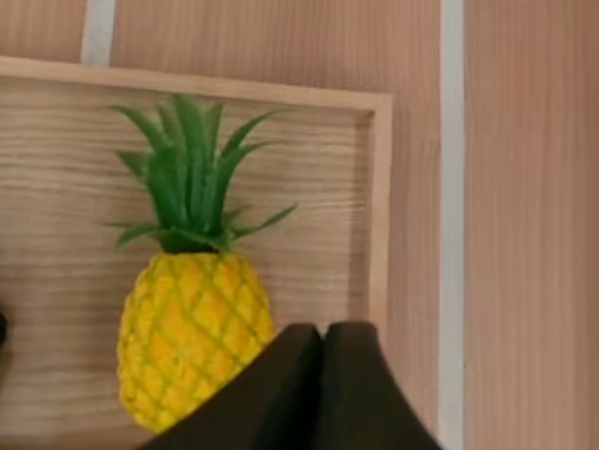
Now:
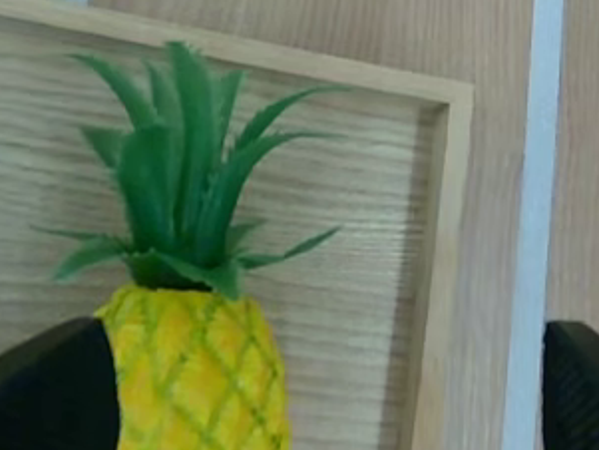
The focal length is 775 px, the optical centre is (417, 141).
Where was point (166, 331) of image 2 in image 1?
[187, 279]
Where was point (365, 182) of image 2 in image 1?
[320, 172]
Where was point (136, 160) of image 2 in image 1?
[156, 171]
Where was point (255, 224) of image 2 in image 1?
[243, 208]
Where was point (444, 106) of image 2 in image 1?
[372, 113]
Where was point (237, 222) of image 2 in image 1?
[230, 208]
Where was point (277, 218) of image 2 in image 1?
[259, 203]
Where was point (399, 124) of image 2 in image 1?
[341, 128]
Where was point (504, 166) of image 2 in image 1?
[425, 152]
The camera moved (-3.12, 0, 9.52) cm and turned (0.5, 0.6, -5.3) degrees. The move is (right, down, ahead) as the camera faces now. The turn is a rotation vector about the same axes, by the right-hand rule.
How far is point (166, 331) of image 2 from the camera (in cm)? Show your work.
Same point in image 1: (187, 279)
Lens distortion: small
Corrected for the turn = (187, 279) rotated by (-0.5, -0.6, 5.3) degrees = (166, 264)
Disparity in y = 264 − 331 = -67 px
Pixels from centre = 264 − 141 = 123 px
Depth = (focal length × move down − pixels from centre × move ahead) / disparity = (775 × 0 − 123 × 9.52) / (-67) = (0 − 1170.96) / (-67) = -1170.96 / (-67) = 17.5 cm
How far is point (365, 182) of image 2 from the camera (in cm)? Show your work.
Same point in image 1: (320, 172)
Lens distortion: small
Corrected for the turn = (320, 172) rotated by (-0.5, -0.6, 5.3) degrees = (309, 169)
Disparity in x = 309 − 365 = -56 px
Pixels from centre = 309 − 417 = -108 px
Depth = (focal length × move right − pixels from centre × move ahead) / disparity = (775 × (-3.12) − (-108) × 9.52) / (-56) = (-2418 − (-1028.16)) / (-56) = -1389.84 / (-56) = 24.8 cm
